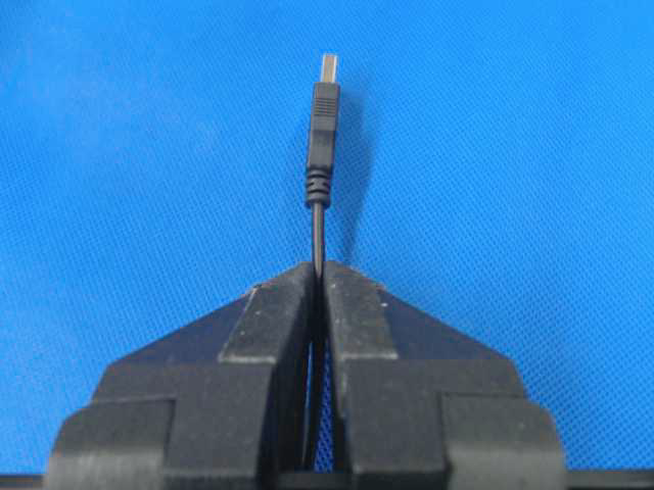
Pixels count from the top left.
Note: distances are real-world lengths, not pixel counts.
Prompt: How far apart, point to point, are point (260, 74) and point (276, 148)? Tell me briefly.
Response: Just about 2.7 cm.

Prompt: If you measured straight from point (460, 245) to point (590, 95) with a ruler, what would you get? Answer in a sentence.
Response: I'd say 6.3 cm.

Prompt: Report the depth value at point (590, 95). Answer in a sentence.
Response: It's about 19.4 cm away.

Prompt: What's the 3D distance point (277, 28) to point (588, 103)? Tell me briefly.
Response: Somewhere around 9.7 cm.

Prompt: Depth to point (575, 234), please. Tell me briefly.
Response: Maybe 17.7 cm.

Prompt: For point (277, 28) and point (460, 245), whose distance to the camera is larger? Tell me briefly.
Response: Point (277, 28), I'd say.

